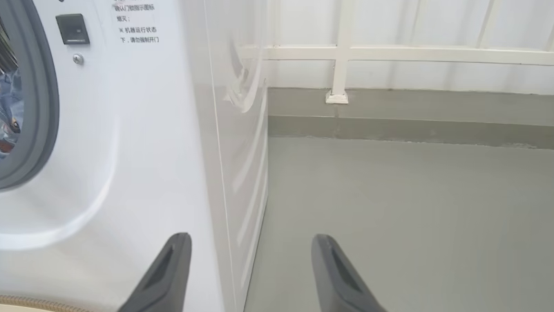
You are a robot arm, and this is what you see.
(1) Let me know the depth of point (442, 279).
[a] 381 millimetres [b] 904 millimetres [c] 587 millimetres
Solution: c
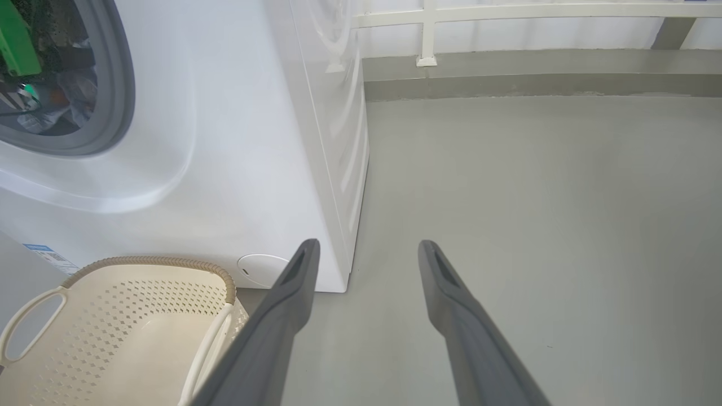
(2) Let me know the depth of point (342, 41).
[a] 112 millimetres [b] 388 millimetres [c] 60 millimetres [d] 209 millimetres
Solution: b
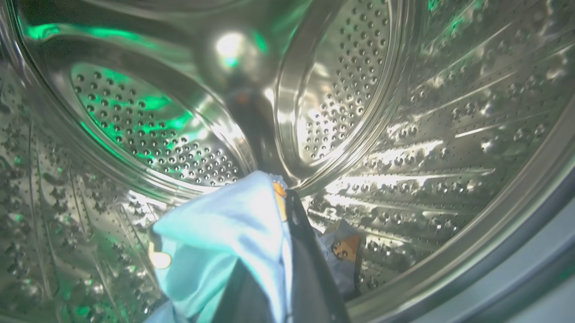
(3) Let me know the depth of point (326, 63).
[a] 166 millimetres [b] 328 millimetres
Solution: b
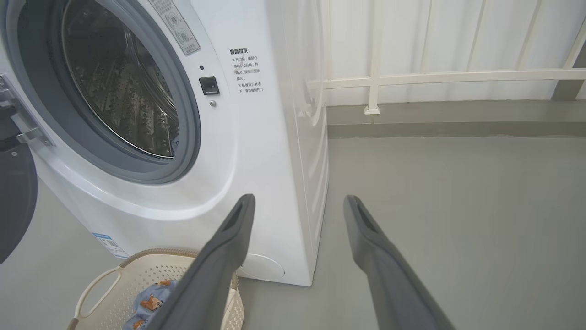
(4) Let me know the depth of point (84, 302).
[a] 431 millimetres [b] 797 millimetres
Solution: a
